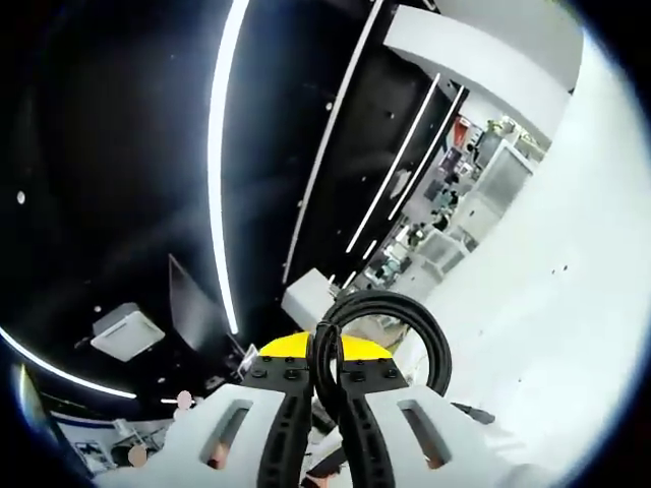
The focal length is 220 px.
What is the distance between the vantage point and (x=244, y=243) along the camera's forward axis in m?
3.131

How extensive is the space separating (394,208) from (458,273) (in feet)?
17.023

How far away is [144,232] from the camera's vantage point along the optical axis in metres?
1.730

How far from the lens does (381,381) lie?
0.221ft

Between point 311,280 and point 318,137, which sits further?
point 311,280

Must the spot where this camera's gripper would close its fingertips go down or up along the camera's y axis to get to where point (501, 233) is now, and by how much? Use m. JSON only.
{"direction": "up", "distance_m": 0.091}

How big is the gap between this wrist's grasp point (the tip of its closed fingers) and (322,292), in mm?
5051

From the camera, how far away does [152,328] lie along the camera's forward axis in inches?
85.29

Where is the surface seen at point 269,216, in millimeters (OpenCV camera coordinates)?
(-826, -404, 3140)

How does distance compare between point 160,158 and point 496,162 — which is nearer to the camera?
point 496,162

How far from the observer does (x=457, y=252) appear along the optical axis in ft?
6.785

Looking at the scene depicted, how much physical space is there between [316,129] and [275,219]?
1.492 meters

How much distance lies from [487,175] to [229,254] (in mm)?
3244

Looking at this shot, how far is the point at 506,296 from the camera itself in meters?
0.337

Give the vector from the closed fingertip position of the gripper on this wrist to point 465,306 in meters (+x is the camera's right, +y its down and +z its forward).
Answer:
(0.405, 0.133, 0.389)

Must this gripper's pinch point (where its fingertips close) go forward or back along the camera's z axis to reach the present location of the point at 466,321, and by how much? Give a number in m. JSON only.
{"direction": "forward", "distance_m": 0.317}

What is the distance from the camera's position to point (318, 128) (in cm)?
262.9

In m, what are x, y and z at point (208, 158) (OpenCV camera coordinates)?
(-1.004, -0.735, 1.564)

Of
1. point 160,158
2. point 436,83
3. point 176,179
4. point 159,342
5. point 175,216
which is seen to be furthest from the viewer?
point 436,83

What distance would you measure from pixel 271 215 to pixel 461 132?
15.602 ft

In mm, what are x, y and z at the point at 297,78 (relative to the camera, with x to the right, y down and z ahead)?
(-295, -1818, 1861)

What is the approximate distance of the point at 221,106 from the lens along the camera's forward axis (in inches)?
52.00

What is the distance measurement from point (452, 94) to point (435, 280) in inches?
180.02

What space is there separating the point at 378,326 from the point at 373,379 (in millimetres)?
4070

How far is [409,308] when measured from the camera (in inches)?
4.98

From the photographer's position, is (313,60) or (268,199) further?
(268,199)

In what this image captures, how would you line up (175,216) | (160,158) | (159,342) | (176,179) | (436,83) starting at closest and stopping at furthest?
1. (160,158)
2. (176,179)
3. (175,216)
4. (159,342)
5. (436,83)
